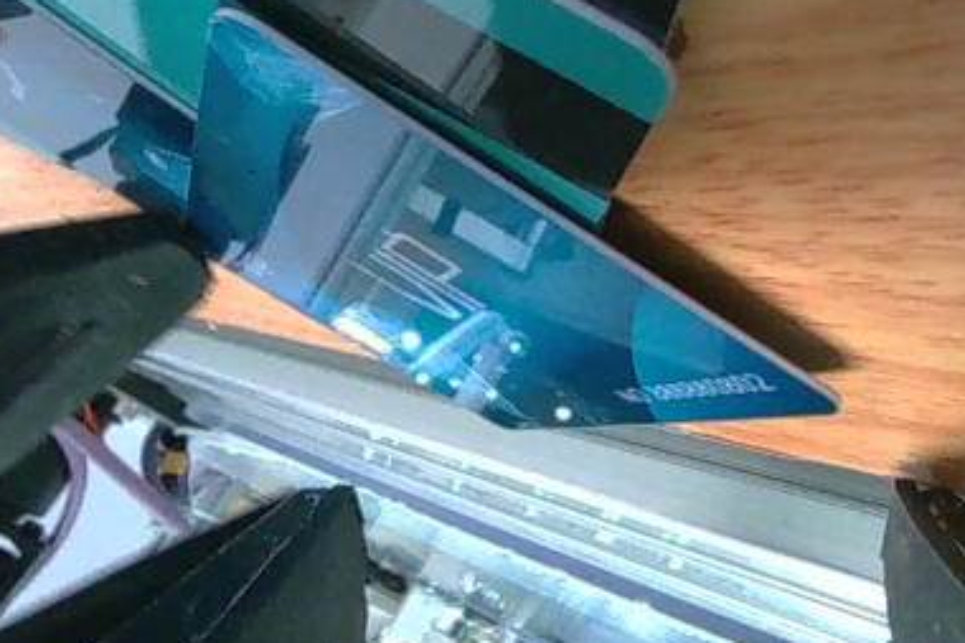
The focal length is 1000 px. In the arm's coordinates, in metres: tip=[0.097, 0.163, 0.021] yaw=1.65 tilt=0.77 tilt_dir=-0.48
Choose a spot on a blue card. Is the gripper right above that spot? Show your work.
Blue card: pixel (328, 196)
Where the gripper would land: (679, 424)
Error right in the picture ~ -0.036 m
Error up in the picture ~ 0.020 m
Picture right, in the arm's axes = (cos(yaw), sin(yaw)) = (cos(1.65), sin(1.65)) = (-0.079, 0.997)
Picture up, in the arm's axes = (-sin(yaw), cos(yaw)) = (-0.997, -0.079)
Move = error right * picture right + error up * picture up = -0.036 * (-0.079, 0.997) + 0.020 * (-0.997, -0.079) = (-0.017, -0.037) m
New position = tip + move = (0.097, 0.163) + (-0.017, -0.037) = (0.080, 0.126) m
Distance to move = sqrt((-0.017)**2 + (-0.037)**2) = 0.041 m
Lined up (within 0.02 m)? 0.041 >= 0.02, so no
